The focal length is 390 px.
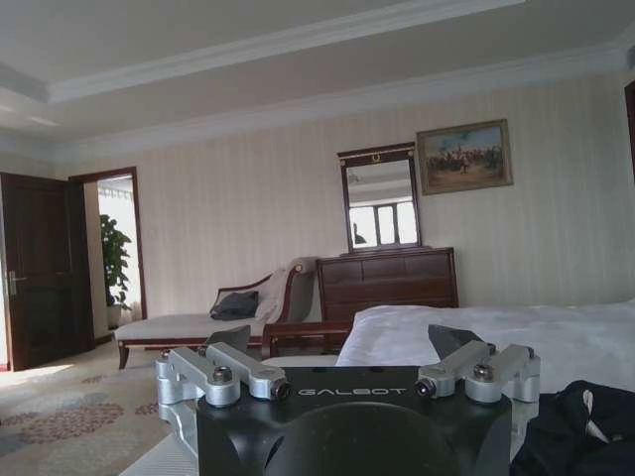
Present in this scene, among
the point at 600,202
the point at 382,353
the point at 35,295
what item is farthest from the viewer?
the point at 35,295

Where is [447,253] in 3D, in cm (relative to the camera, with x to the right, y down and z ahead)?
(105.9, 8.5, 320.7)

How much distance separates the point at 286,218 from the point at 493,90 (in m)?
2.304

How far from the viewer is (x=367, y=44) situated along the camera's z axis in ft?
9.797

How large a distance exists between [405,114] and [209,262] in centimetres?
251.8

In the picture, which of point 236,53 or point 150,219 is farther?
point 150,219

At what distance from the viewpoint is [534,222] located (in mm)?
3490

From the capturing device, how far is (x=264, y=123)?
160.71 inches

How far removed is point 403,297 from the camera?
3278 mm

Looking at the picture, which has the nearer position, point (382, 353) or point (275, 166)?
point (382, 353)

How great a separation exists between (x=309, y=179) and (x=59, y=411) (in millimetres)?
2788

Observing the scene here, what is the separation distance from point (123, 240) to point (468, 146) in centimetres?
471.6

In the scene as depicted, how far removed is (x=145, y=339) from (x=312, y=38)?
9.600 feet

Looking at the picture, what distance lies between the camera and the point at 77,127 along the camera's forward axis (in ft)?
13.649

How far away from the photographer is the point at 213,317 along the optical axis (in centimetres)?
360.5

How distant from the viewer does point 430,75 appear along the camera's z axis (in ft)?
11.958

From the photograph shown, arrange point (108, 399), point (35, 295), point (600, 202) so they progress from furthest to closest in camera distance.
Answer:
point (35, 295), point (600, 202), point (108, 399)

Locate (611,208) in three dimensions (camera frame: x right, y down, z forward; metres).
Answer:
(2.528, -0.296, 3.346)

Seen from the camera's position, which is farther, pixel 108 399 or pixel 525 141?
pixel 525 141

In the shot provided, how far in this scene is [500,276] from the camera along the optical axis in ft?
11.658

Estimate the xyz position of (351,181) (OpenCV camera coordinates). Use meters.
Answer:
(0.319, -0.597, 3.824)

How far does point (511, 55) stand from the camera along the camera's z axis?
132.67 inches

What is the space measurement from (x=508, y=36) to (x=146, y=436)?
3766 millimetres
